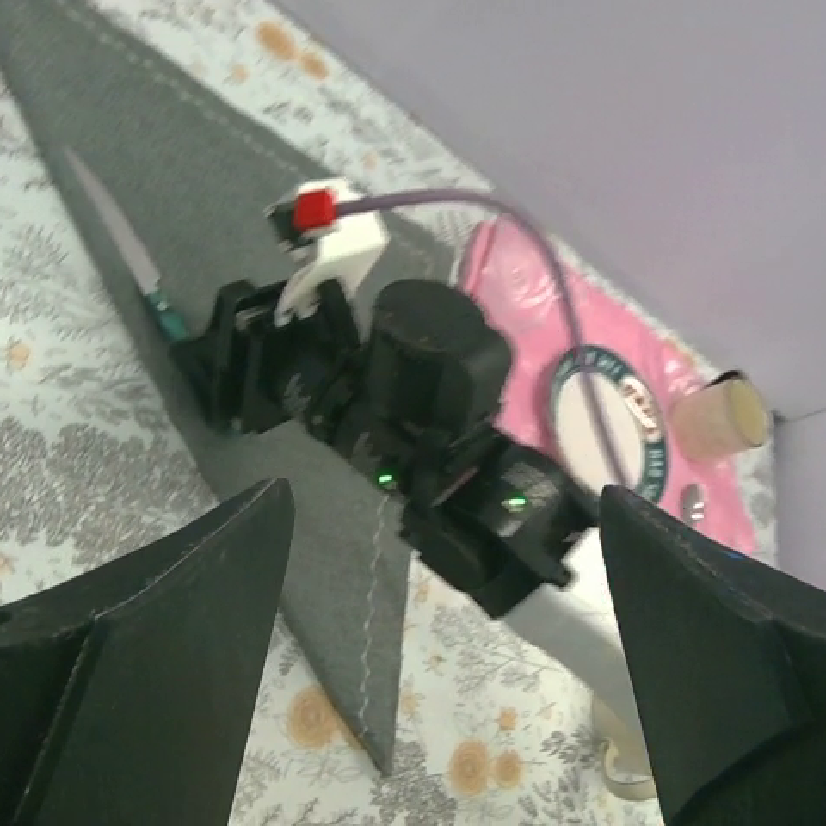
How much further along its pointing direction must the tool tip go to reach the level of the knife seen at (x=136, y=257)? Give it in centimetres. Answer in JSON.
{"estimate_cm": 31.6}
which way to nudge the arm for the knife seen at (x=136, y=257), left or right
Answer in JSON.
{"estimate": "left"}
